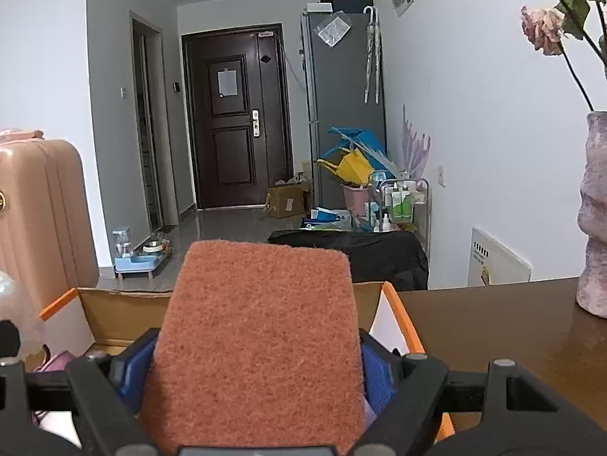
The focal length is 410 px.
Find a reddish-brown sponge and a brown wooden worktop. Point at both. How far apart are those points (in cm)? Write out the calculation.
Reddish-brown sponge: pixel (259, 337), depth ≈ 12.3 cm
Brown wooden worktop: pixel (528, 348), depth ≈ 33.5 cm
Difference in the image plane ≈ 28.6 cm
Depth difference = 33.5 - 12.3 = 21.2 cm
Distance = sqrt(difference in the image plane^2 + depth difference^2) = sqrt(28.6^2 + 21.2^2) = 35.6 cm
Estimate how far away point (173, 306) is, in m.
0.13
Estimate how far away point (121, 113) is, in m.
2.97
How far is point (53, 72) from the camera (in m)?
2.39
